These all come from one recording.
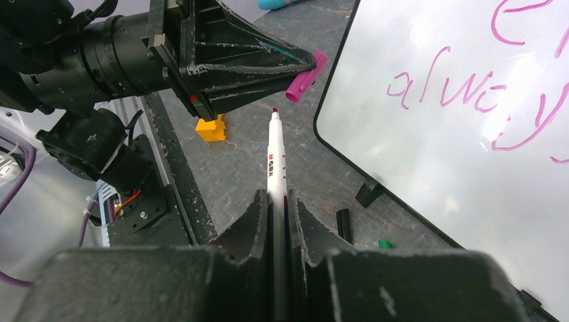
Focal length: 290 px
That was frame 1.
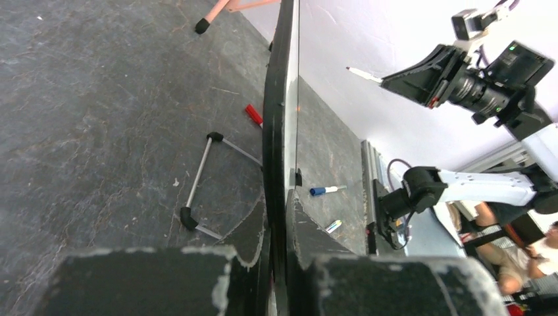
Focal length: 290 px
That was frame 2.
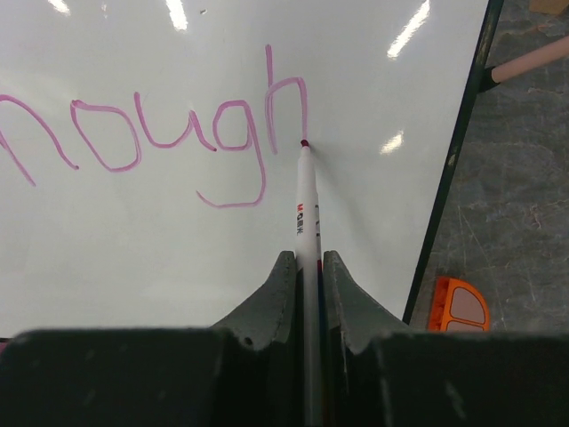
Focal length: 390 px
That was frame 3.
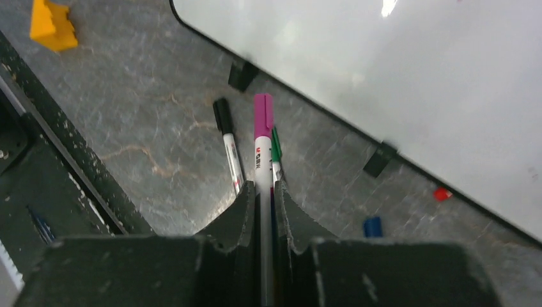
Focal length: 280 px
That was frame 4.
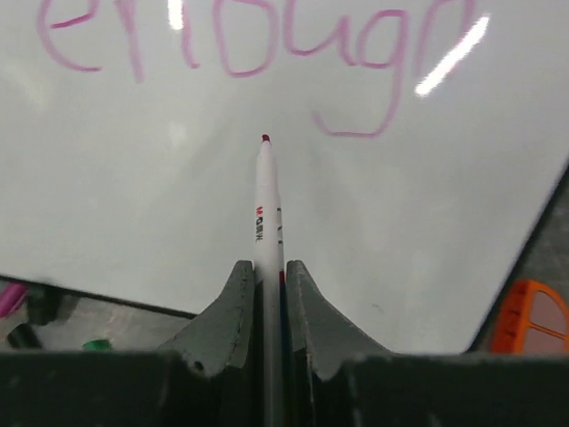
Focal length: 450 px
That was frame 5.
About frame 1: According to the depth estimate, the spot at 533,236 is twenty-one centimetres from the camera.
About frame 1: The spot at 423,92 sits twenty-six centimetres from the camera.
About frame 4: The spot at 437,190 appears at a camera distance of twenty-two centimetres.
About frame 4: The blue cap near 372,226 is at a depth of twenty-three centimetres.
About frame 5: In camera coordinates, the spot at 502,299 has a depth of twenty-eight centimetres.
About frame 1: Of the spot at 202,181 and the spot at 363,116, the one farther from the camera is the spot at 202,181.
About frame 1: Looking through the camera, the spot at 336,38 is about fifty-one centimetres away.
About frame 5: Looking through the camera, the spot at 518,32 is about twenty centimetres away.
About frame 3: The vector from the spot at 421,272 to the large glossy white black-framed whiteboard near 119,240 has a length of nineteen centimetres.
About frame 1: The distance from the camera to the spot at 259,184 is thirty-nine centimetres.
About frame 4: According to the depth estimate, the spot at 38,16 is thirty-four centimetres from the camera.
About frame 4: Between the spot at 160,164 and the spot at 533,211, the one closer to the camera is the spot at 533,211.
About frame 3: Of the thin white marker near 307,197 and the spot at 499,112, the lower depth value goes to the thin white marker near 307,197.
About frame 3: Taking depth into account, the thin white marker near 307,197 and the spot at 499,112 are twenty-nine centimetres apart.
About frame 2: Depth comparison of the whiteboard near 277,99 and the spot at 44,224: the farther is the spot at 44,224.
